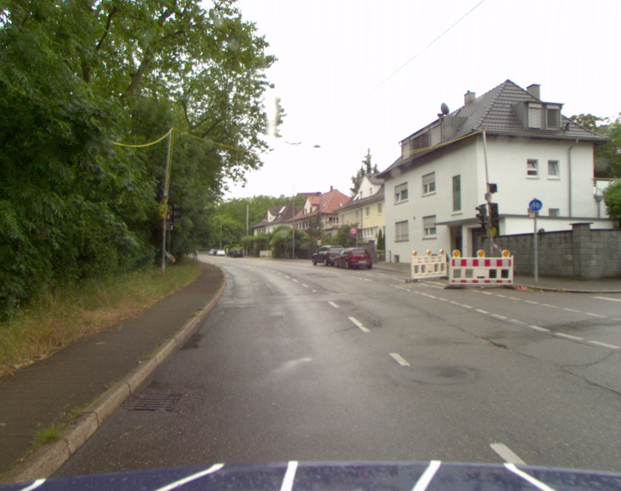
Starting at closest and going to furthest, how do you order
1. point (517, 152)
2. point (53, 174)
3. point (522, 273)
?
point (53, 174), point (522, 273), point (517, 152)

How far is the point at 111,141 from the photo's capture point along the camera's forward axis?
19.4 ft

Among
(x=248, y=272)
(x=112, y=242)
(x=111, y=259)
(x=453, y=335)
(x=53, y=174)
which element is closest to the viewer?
(x=53, y=174)

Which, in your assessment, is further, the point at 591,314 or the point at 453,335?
the point at 591,314

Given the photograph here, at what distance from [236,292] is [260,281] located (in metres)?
4.22

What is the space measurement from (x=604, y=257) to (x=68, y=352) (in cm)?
1604

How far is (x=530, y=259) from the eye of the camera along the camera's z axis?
17118 mm

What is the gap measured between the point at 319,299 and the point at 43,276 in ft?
24.9

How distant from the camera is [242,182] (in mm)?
30519

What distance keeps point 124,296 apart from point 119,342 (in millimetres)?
3966

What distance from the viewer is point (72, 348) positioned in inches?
254

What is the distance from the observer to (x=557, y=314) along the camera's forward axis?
9803 millimetres

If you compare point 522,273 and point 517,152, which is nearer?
point 522,273

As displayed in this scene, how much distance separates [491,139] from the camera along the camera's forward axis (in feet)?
80.5

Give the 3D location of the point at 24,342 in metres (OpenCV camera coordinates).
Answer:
(-3.94, 1.33, 5.60)

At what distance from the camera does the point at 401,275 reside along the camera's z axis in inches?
896

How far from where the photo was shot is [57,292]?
9.36m

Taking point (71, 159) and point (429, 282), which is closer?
point (71, 159)

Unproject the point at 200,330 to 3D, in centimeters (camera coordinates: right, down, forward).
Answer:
(-234, 181, 879)

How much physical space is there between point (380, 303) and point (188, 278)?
9.46 m

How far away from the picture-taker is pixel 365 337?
7.73m

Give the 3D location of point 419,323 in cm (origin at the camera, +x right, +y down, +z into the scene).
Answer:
(232, 167, 915)

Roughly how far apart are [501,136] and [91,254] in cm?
2216
